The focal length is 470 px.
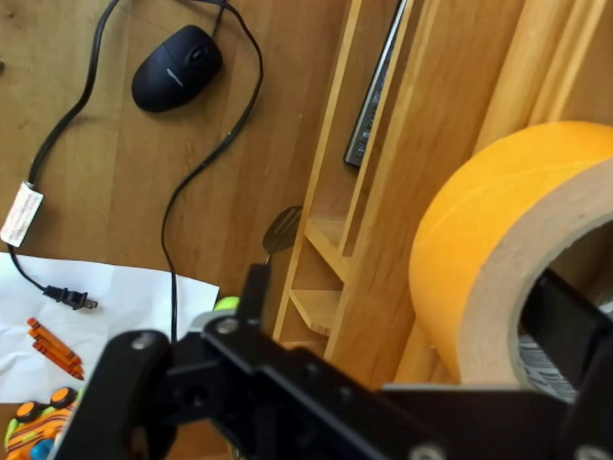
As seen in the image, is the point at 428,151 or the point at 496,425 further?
the point at 428,151

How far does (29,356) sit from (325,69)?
0.512 metres

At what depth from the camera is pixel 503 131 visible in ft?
0.617

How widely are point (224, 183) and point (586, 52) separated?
18.29 inches

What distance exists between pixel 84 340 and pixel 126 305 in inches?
2.71

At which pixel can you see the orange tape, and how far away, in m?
[470, 236], 0.150 m

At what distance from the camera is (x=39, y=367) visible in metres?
0.592

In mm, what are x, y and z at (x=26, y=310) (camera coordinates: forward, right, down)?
(556, -332, 95)

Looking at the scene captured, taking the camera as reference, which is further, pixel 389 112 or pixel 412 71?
pixel 389 112

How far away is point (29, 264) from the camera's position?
1.752 feet

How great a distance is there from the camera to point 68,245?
0.549 m

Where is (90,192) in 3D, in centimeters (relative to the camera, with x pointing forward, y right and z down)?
(53.6, -24.7, -4.3)

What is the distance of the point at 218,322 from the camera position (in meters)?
0.115

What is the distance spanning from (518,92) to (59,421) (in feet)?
2.073

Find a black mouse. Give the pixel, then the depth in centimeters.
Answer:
[176,69], 48.8 centimeters

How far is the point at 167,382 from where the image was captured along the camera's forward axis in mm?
108

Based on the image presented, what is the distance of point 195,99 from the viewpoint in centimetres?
53.6

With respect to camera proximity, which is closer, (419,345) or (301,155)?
(419,345)

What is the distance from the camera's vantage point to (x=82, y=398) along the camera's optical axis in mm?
90
